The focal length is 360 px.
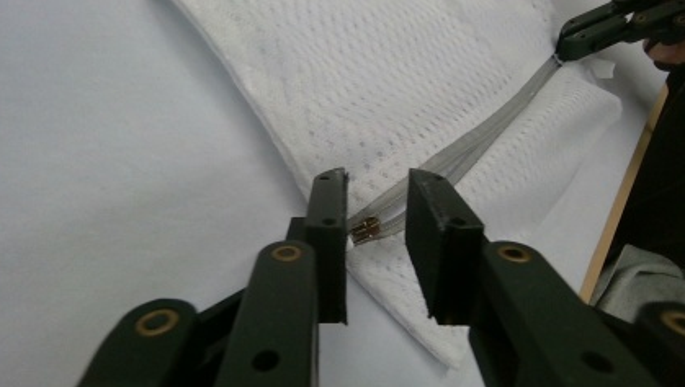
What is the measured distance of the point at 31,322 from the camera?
9.1 centimetres

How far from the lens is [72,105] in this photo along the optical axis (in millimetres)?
108

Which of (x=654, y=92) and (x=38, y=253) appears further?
(x=654, y=92)

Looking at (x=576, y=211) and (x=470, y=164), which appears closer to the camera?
(x=470, y=164)

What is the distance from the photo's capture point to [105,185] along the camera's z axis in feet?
0.350

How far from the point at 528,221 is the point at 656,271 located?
244mm

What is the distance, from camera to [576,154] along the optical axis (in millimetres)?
247

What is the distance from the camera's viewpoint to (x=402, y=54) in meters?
0.185

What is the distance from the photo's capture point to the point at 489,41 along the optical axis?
232 millimetres

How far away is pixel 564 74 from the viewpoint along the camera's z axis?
274mm

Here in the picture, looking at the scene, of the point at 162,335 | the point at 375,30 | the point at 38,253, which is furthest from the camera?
the point at 375,30

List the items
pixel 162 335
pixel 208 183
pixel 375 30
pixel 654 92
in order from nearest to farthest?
pixel 162 335
pixel 208 183
pixel 375 30
pixel 654 92

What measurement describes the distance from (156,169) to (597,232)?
0.910ft

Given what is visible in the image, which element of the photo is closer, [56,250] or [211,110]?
[56,250]

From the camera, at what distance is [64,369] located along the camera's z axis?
0.092 m

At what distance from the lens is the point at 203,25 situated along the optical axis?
129 mm

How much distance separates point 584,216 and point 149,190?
0.873 ft

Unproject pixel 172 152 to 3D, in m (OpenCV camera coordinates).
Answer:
(-0.057, -0.014, 0.118)

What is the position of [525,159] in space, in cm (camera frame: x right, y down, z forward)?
(10.8, -2.0, 20.9)

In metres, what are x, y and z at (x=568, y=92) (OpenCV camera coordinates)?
(0.165, -0.074, 0.258)

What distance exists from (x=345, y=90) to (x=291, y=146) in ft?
0.151

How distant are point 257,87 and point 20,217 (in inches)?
3.26

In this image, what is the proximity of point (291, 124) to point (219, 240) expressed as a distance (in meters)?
0.049
